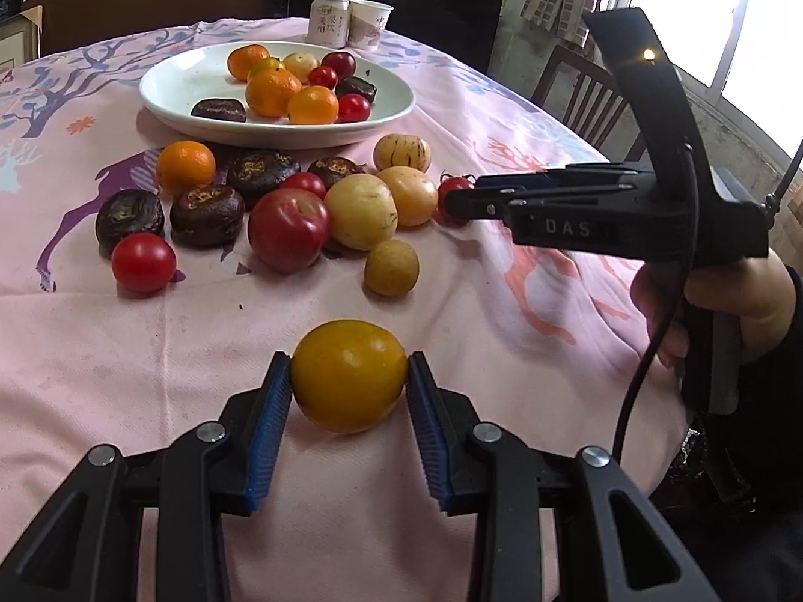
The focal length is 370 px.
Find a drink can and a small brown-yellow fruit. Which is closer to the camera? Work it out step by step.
Drink can: pixel (330, 10), depth ~ 46.7 cm
Small brown-yellow fruit: pixel (390, 273), depth ~ 17.3 cm
Compare the depths: 17.3 < 46.7
Closer to the camera: small brown-yellow fruit
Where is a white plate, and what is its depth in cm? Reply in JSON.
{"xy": [187, 78], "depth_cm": 31.6}
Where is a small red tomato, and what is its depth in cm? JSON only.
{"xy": [143, 259], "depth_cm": 14.8}
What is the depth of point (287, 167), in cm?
21.7
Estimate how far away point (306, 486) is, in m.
0.11
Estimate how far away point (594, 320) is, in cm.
18.8
